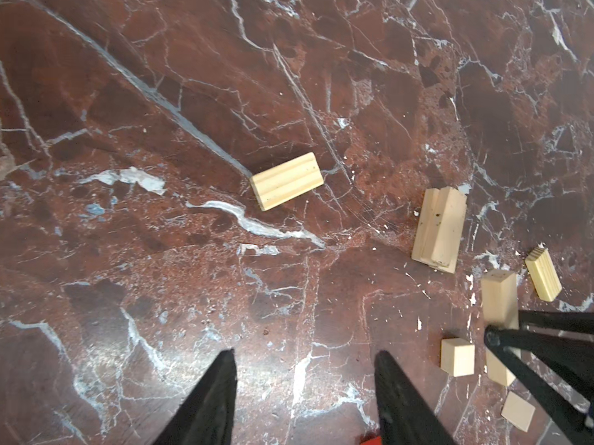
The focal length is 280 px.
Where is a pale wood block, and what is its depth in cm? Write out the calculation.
Pixel: (456, 349)
Opposite edges: (441, 357), (474, 357)
Size in pixels = 474 − 441 = 33 px
True size ≈ 3.5 cm
Depth = focal length × true size / size in pixels = 280 × 3.5 / 33 = 29.7 cm
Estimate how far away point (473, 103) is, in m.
0.350
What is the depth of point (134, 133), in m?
0.217
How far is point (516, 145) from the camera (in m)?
0.375
